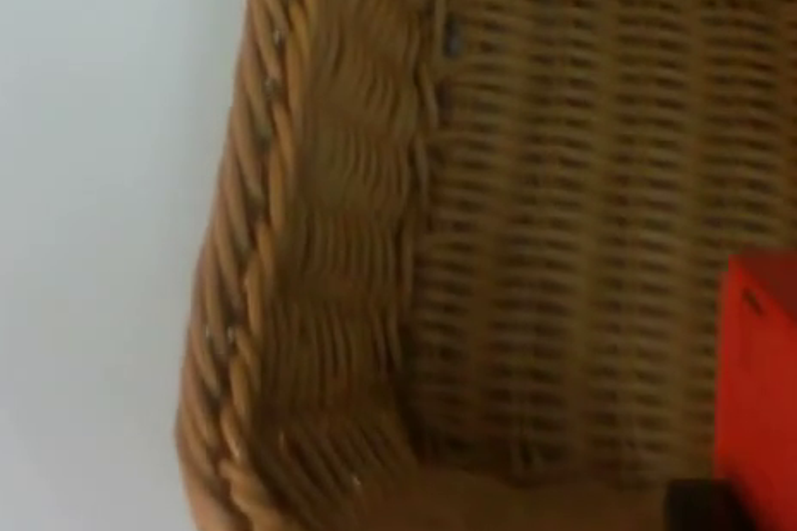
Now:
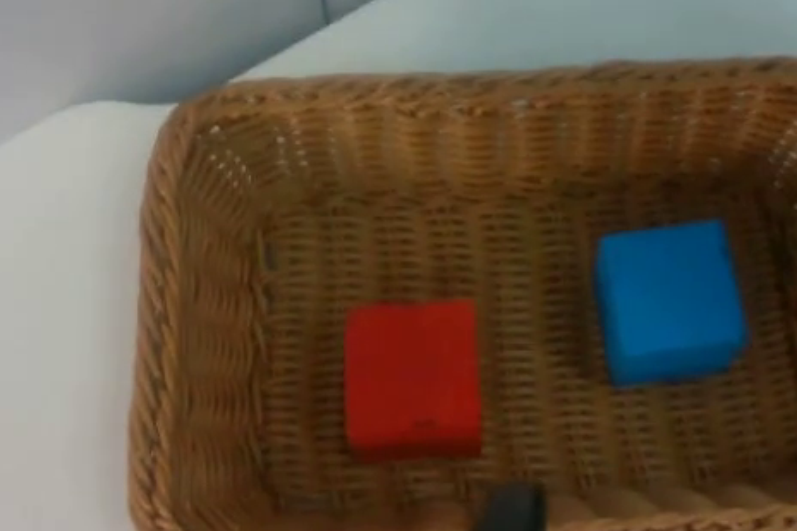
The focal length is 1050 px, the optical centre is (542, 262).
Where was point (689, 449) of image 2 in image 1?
out of view
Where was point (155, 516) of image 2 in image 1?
[221, 455]
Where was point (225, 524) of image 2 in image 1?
[340, 475]
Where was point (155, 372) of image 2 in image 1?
[253, 187]
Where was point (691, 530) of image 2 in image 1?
out of view
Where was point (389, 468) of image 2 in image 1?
[605, 414]
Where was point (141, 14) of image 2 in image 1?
out of view
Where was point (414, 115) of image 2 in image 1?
out of view
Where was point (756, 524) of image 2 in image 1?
out of view
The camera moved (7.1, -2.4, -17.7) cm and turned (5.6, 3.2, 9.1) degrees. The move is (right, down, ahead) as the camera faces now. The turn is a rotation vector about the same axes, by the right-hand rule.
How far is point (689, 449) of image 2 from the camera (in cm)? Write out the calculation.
In image 1: out of view, so can't triangulate
Depth ≈ 43.7 cm
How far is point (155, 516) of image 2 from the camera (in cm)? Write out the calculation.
In image 1: (221, 455)
Lens distortion: small
Without the rotation = (221, 455) rotated by (-5.6, -3.2, -9.1) degrees = (191, 623)
Parallax in y = 623 - 516 = 107 px
Pixels from centre = 623 - 262 = 361 px
Depth = (focal length * move down - pixels from centre * move ahead) / parallax = (1050 * (-2.4) - 361 * (-17.7)) / 107 = (-2520 - (-6389.7)) / 107 = 3869.7 / 107 = 36.2 cm
